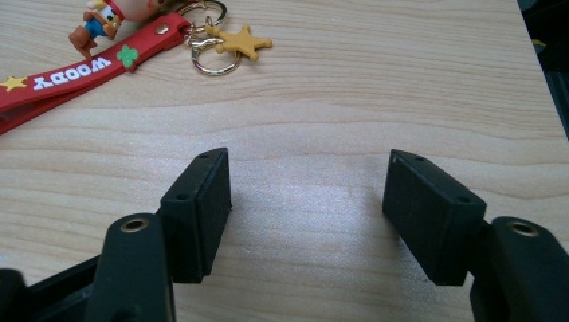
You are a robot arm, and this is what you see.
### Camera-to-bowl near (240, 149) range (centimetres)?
I can't answer that: there isn't a bowl in the photo.

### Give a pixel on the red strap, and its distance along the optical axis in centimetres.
(74, 77), 13.1 cm

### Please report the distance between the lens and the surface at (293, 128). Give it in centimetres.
I'd say 12.4 cm.

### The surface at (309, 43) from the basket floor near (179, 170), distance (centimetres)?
I can't tell, because I don't see any basket floor.

